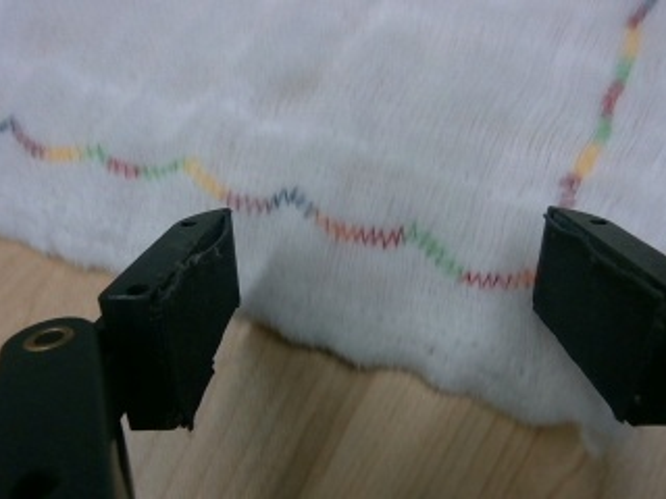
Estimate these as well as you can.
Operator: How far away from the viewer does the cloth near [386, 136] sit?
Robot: 4.9 inches
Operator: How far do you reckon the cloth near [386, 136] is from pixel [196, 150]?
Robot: 2.1 inches
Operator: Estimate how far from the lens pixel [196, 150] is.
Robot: 5.1 inches
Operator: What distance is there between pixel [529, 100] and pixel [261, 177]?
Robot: 3.1 inches
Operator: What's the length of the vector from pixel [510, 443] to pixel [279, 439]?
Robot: 2.0 inches
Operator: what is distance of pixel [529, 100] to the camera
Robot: 4.9 inches
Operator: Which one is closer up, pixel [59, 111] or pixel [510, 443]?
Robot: pixel [510, 443]
